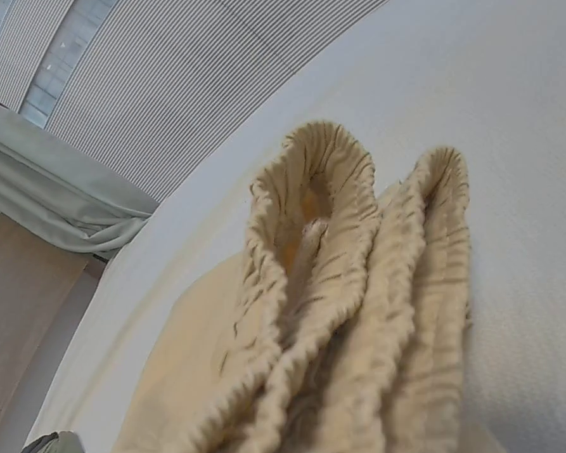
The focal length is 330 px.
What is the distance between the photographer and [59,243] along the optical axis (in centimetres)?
100.0

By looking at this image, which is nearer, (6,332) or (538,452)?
(538,452)

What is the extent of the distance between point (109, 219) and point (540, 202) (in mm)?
1182

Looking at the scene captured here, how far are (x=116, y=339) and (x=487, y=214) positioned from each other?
0.475 m

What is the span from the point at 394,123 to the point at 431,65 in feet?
0.307

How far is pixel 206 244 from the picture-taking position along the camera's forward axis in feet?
1.280

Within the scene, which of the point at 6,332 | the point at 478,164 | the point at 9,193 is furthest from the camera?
the point at 9,193

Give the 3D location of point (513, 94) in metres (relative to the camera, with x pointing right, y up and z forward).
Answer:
(0.138, 0.088, 0.183)

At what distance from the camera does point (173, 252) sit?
501 mm

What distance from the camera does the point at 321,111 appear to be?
0.423m

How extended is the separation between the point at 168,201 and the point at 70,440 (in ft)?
2.468

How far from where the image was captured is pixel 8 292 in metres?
0.815

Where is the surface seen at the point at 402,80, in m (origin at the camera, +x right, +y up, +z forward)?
(0.114, 0.145, 0.316)

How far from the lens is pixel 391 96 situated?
0.305 m

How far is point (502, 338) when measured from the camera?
0.095m

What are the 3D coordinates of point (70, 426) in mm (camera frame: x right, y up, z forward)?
(-311, -271, 352)

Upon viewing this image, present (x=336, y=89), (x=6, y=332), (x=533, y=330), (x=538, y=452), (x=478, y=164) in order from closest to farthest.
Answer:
(x=538, y=452)
(x=533, y=330)
(x=478, y=164)
(x=336, y=89)
(x=6, y=332)

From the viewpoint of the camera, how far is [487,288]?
0.370 feet

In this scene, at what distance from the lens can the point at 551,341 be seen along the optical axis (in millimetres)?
83

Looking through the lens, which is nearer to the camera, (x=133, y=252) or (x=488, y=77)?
(x=488, y=77)

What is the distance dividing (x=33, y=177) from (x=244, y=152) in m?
0.829

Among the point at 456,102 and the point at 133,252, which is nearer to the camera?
the point at 456,102

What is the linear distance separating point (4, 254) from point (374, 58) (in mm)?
1162
